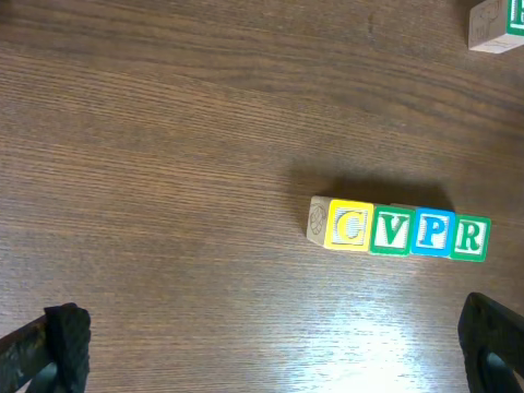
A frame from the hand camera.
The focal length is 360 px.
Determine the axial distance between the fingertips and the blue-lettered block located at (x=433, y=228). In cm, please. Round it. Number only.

12

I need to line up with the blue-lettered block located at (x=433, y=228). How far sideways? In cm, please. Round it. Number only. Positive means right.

11

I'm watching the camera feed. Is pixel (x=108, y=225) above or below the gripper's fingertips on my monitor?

above

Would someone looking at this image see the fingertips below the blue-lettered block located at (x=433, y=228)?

yes

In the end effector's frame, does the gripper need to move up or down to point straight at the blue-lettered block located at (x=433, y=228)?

down

